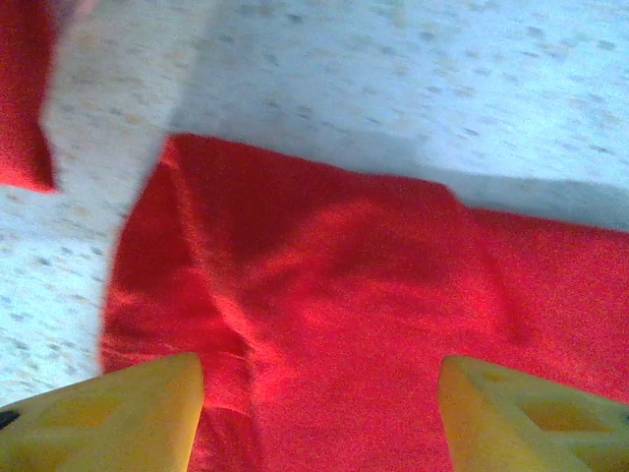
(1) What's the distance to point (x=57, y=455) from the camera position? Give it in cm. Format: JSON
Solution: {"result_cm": 5.9}
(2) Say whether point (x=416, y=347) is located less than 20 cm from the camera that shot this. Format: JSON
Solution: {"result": true}
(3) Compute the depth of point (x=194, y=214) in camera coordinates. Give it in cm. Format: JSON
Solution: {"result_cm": 10.1}
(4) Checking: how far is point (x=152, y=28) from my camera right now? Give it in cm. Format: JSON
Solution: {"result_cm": 10.9}
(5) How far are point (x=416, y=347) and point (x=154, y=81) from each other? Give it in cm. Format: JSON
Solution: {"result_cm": 11.8}
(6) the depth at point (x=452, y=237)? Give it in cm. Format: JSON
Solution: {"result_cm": 11.6}
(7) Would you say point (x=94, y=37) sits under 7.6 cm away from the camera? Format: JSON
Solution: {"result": false}
